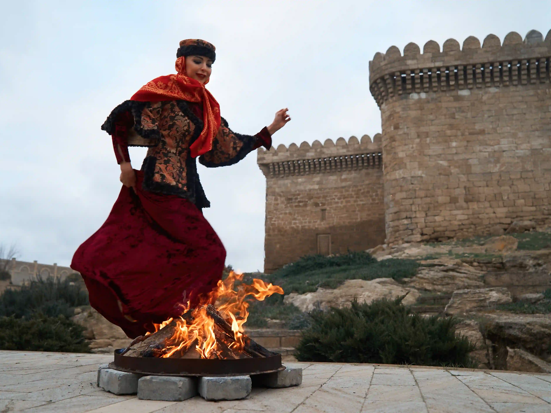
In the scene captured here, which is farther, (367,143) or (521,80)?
(367,143)

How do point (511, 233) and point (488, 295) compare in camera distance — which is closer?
point (488, 295)

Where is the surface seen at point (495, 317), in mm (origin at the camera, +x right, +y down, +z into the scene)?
(3282, 1649, 7164)

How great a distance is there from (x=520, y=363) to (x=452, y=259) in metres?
7.86

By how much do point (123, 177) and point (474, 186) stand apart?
51.3 feet

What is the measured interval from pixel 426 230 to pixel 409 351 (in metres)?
12.0

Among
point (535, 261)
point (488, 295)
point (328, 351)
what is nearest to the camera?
point (328, 351)

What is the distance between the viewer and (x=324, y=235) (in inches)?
917

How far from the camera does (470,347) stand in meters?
5.19

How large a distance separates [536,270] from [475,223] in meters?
4.40

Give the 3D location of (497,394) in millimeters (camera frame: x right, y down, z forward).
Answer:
(1235, 1049, 2675)

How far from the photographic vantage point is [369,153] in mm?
22682

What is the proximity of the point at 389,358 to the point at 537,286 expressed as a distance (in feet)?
22.2

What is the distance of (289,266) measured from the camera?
1946 cm

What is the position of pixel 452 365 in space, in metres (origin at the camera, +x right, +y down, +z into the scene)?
(1.81, 1.62, 4.91)

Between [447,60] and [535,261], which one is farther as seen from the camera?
[447,60]

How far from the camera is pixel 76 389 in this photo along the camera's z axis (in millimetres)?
2742

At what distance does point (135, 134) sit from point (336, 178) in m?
20.8

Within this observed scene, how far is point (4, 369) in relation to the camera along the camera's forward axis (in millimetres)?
3721

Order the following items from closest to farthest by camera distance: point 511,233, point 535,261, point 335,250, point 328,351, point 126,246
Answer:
point 126,246
point 328,351
point 535,261
point 511,233
point 335,250

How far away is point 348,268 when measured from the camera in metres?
15.5

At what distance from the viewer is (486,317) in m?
7.16

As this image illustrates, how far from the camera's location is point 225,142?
136 inches
